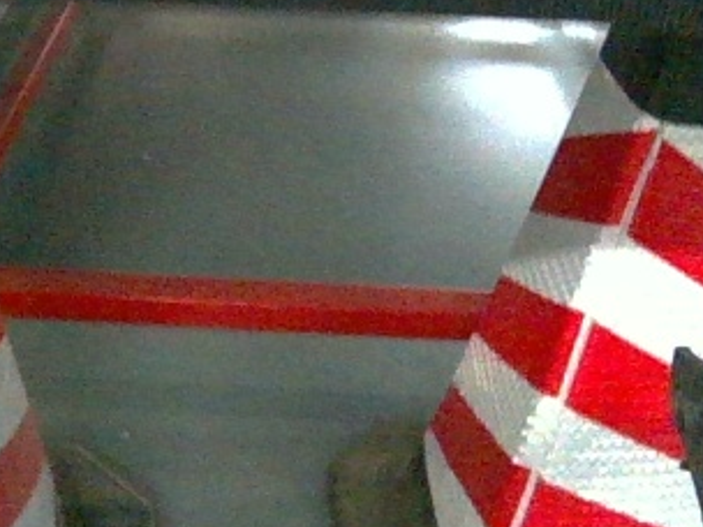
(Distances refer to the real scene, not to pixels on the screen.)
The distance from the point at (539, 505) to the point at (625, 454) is 2.8 inches.
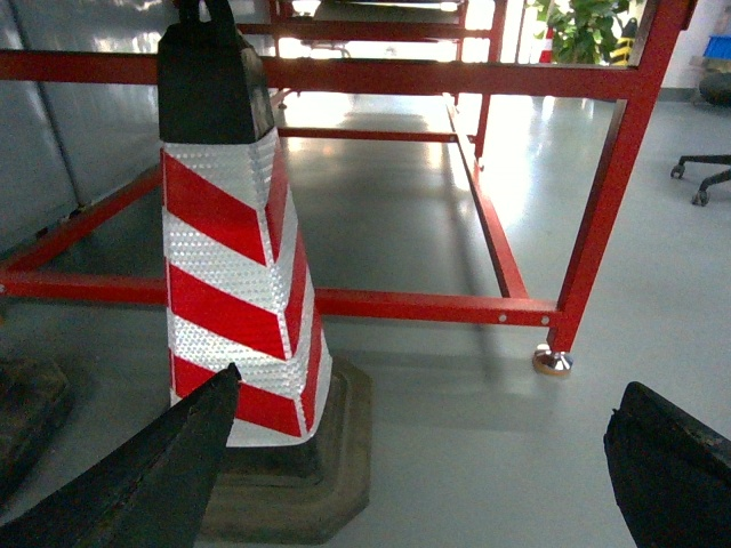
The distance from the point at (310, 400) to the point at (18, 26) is 46.2 inches.
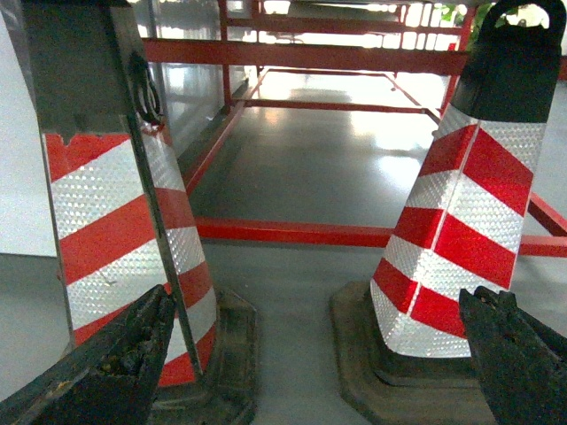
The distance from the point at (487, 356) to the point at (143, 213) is 16.4 inches.
